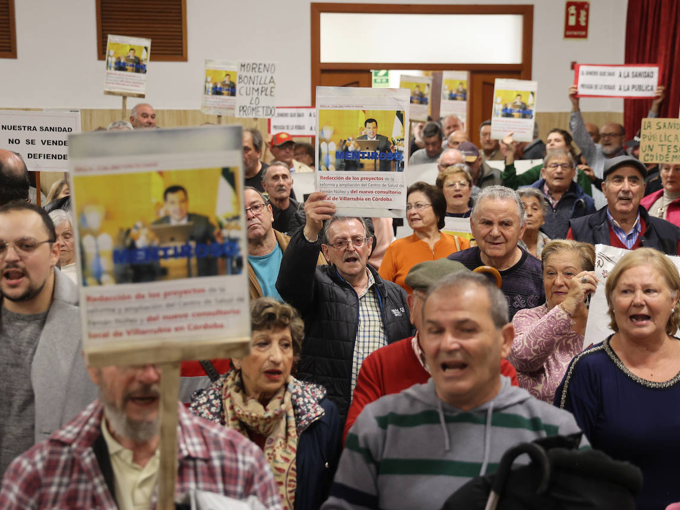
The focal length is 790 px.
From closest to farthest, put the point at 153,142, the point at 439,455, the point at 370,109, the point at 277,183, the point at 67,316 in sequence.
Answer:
the point at 153,142
the point at 439,455
the point at 67,316
the point at 370,109
the point at 277,183

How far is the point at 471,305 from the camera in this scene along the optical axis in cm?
195

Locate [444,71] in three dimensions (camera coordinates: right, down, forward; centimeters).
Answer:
(147, -257, 1106)

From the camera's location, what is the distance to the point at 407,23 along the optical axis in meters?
11.0

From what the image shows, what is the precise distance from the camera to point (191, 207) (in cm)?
159

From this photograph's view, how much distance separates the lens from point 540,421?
6.36ft

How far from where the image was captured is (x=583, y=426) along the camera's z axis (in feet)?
8.23

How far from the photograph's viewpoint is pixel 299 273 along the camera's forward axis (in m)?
3.17

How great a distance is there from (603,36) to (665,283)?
9340mm

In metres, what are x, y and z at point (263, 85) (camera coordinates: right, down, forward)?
(-0.74, -1.64, 7.69)

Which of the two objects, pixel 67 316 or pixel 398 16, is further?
pixel 398 16

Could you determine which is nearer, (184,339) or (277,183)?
(184,339)

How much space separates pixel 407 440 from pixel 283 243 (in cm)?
229

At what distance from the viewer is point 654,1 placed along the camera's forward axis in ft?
31.4

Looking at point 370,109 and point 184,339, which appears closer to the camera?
point 184,339

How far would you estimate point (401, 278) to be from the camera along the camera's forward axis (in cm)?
430

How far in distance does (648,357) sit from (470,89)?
9075 mm

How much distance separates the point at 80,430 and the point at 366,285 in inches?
71.1

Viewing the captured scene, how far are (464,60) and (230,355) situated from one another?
10195 millimetres

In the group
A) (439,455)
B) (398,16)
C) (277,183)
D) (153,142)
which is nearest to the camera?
(153,142)

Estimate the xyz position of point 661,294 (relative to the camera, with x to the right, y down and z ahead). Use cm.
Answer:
(107, 13, 262)

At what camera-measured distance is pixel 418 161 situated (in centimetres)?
817

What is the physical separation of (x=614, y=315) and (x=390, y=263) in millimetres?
1860
